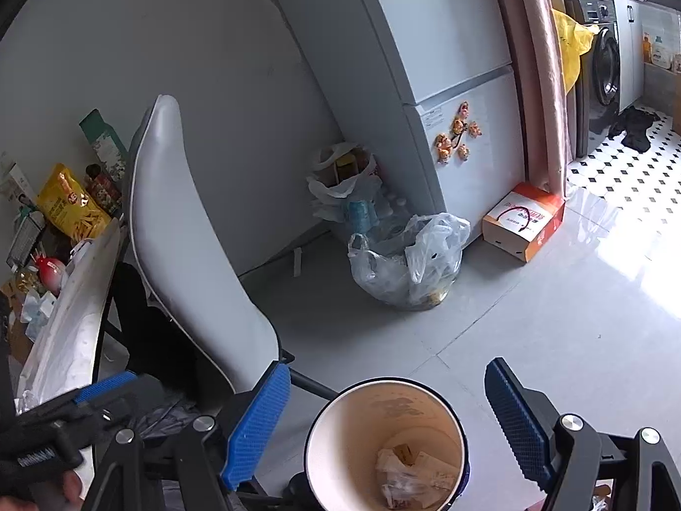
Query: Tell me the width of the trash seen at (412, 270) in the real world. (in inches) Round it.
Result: 13 inches
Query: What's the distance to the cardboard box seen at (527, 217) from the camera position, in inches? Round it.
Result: 37 inches
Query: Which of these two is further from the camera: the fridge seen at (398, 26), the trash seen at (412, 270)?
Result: The trash
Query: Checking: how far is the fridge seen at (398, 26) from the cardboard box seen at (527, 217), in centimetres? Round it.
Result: 72 centimetres
